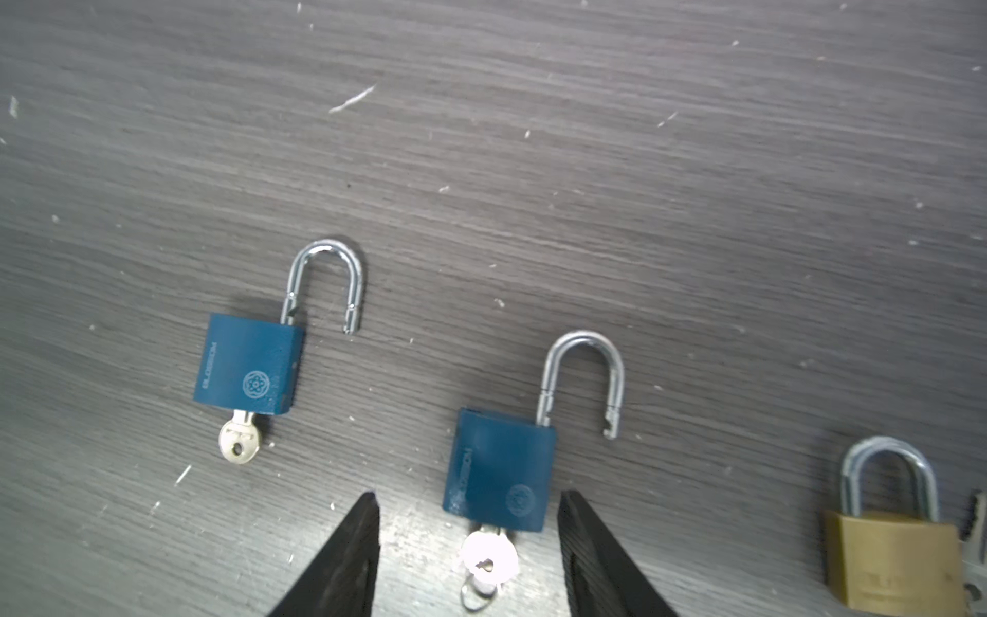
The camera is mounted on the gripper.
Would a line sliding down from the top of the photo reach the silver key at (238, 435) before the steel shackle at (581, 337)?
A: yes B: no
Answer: B
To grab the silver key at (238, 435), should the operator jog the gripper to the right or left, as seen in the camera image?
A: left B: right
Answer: A
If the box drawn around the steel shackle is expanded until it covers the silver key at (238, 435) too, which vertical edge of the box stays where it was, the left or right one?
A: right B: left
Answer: A
